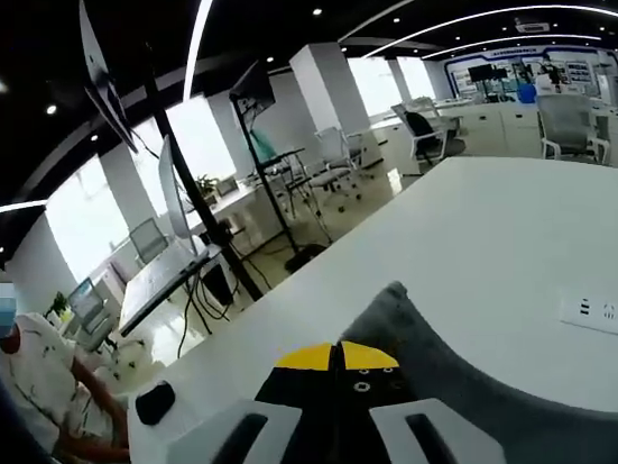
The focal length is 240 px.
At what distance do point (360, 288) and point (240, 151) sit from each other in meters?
4.509

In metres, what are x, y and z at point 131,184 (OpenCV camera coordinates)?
(-3.360, -0.892, 3.485)

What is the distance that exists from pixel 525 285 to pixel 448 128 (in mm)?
2613

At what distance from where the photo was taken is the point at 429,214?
1.527 feet

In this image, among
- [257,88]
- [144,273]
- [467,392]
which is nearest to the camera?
[467,392]

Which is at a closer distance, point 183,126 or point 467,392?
point 467,392

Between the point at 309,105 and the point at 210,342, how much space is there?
4.534 metres

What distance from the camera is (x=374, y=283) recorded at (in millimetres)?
356

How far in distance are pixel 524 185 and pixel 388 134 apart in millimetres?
3163

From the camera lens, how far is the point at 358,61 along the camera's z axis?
14.515ft

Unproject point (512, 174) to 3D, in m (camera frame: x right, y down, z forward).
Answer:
(0.534, -0.159, 0.446)

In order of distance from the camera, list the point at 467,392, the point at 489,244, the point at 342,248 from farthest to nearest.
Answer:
1. the point at 342,248
2. the point at 489,244
3. the point at 467,392

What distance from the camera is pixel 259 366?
29.2 centimetres

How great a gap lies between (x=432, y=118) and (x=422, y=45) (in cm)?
491.9

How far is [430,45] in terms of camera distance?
4.357m

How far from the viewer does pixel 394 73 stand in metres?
4.902

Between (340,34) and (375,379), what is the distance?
16.457 feet

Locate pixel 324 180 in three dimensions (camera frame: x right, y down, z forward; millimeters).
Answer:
(180, -609, 2749)

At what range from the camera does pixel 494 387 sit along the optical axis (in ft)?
0.420

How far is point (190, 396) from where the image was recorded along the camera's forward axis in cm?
27.3

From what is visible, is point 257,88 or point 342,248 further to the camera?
point 257,88

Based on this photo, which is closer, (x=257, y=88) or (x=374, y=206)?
(x=257, y=88)

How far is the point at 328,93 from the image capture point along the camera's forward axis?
3.558 metres
